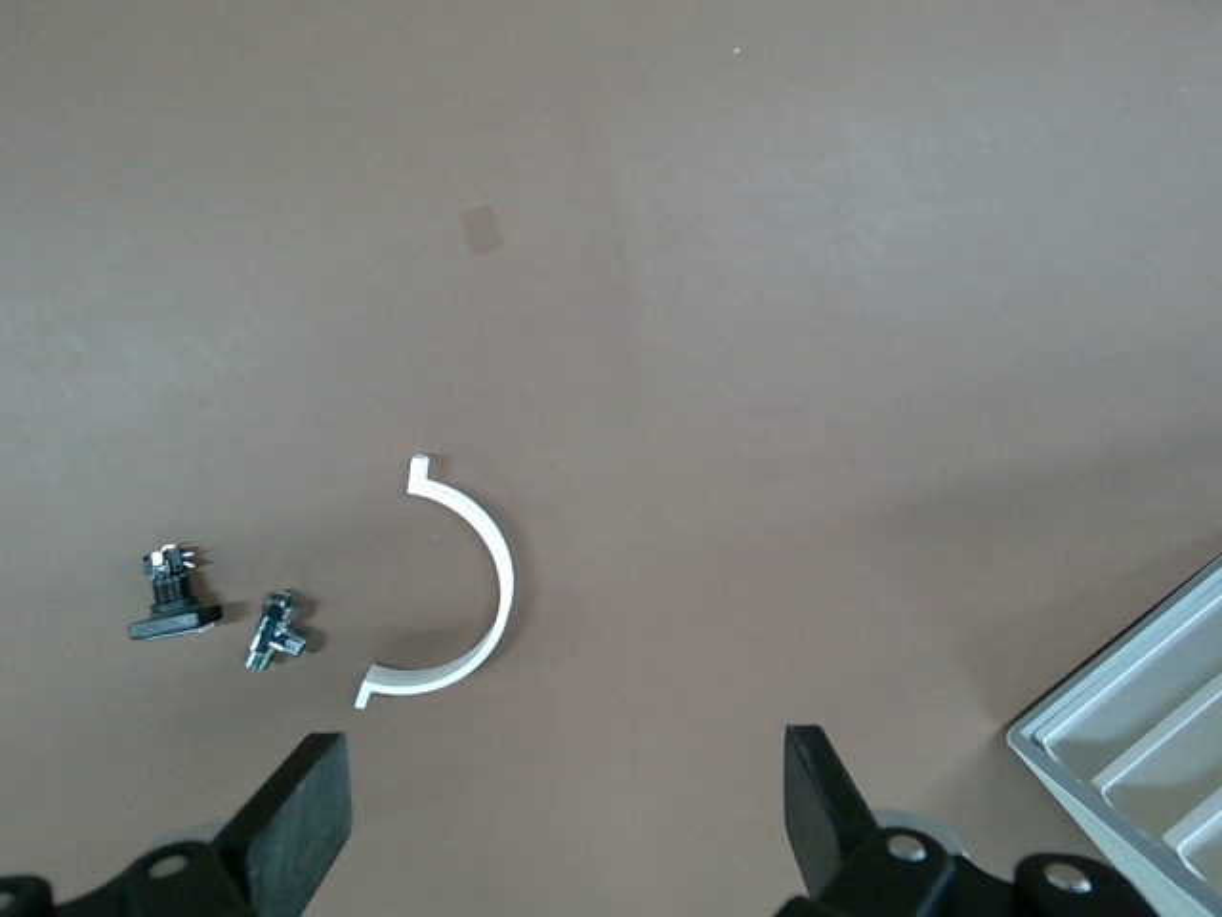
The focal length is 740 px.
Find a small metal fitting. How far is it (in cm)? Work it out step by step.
Position in the image: (273, 639)
Endpoints: (258, 627), (305, 643)
Apparent size = √((305 - 258)² + (643 - 627)²) = 50 px
Real size ≈ 3.5 cm
Distance from the camera = focal length · real size / apparent size = 740 · 3.5 / 50 = 51.8 cm
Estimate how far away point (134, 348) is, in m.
0.518
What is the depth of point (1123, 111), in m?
0.524
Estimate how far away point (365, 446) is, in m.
0.535
